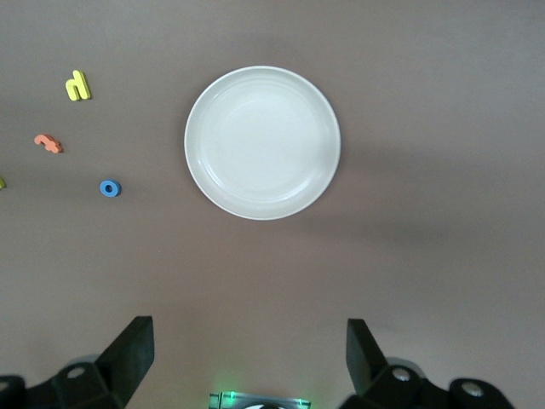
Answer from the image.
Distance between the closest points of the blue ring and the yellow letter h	107 mm
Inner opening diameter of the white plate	186 mm
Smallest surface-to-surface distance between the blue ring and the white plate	112 mm
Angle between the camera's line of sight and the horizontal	68 deg
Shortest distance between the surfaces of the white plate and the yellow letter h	128 mm
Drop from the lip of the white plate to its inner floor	18 mm
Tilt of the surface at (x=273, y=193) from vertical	82 deg
